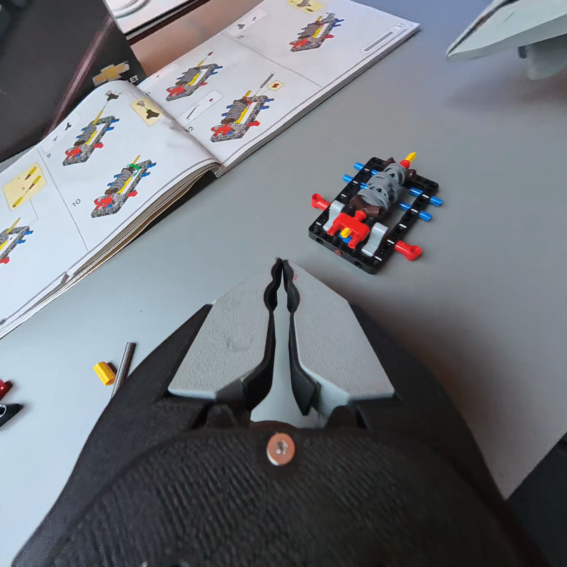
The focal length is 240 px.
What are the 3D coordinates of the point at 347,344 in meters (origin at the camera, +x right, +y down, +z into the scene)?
(0.021, 0.020, 0.079)

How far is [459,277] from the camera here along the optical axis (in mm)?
156

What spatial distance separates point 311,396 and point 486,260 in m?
0.160

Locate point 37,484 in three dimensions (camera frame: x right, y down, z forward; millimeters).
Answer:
(-150, 123, 145)

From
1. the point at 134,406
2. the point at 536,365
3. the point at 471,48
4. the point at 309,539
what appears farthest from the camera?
the point at 471,48

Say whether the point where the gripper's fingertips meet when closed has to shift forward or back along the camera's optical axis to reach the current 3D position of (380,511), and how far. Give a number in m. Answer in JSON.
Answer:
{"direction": "back", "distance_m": 0.110}

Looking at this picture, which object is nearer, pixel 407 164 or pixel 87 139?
pixel 407 164

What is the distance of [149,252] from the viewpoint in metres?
0.197

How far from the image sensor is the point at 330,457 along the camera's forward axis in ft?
0.160

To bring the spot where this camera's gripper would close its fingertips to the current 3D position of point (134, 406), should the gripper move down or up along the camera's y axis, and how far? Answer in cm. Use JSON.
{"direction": "down", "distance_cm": 4.7}

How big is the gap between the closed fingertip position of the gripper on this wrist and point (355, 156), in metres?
0.124

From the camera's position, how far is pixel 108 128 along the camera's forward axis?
244 mm

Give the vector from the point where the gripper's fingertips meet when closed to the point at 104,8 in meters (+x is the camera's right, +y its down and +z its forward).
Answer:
(-0.172, -0.250, 0.077)

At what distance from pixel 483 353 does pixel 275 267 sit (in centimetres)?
13.1

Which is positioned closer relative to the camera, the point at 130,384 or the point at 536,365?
the point at 130,384

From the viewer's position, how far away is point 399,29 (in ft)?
0.824

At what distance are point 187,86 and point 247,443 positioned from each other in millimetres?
352

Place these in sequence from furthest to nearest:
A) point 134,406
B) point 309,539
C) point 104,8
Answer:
point 104,8, point 134,406, point 309,539

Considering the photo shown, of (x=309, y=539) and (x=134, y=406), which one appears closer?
(x=309, y=539)

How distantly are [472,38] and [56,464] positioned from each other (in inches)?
14.82

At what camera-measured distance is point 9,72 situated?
0.750 ft

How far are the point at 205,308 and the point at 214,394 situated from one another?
3.8cm

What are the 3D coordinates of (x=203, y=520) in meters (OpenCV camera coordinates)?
(-0.014, 0.041, 0.041)

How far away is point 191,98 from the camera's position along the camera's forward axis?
25.6 cm

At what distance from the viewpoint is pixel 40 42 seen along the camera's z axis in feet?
0.739

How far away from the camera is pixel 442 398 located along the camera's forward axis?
63 mm

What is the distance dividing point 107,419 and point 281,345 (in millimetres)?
106
